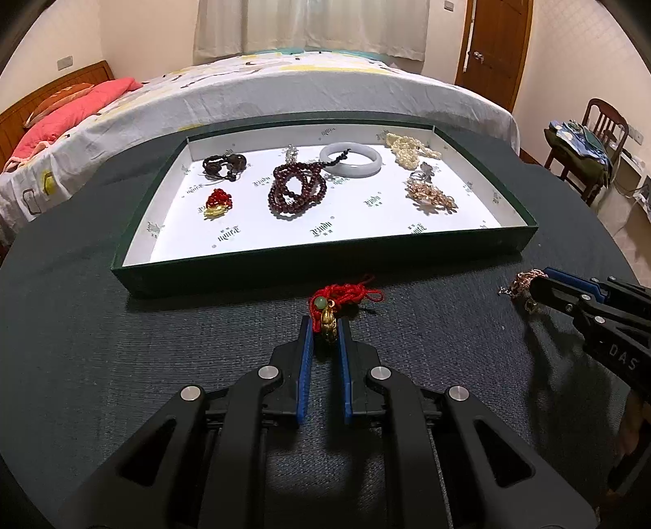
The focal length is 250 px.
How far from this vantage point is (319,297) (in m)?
0.12

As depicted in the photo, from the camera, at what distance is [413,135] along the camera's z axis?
29.3cm

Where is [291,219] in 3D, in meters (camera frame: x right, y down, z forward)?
(-0.027, -0.036, 0.196)

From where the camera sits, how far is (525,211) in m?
0.17

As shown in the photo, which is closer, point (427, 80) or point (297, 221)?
point (297, 221)

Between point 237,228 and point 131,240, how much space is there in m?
0.09

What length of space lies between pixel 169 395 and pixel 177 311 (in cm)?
5.5

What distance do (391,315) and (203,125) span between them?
1.665 ft

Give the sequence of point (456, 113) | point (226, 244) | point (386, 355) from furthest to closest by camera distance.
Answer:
1. point (456, 113)
2. point (226, 244)
3. point (386, 355)

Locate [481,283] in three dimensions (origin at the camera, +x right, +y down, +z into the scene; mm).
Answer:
(117, 15, 163)

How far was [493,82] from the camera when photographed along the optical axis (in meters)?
1.44

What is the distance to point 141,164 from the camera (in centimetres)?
29.4

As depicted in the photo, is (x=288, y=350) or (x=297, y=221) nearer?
(x=288, y=350)

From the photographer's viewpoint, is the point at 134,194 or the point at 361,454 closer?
the point at 361,454

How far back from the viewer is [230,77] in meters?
0.44

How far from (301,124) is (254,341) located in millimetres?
250

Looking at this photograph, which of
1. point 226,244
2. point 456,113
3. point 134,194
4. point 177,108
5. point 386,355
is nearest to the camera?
point 386,355

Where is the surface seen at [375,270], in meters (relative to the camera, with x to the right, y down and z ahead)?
(0.032, 0.004, 0.160)

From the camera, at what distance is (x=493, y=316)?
0.14 metres

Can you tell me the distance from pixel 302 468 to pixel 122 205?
30.3cm

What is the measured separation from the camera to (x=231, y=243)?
0.18 m

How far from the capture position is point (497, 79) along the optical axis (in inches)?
55.02

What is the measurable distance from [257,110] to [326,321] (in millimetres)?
474
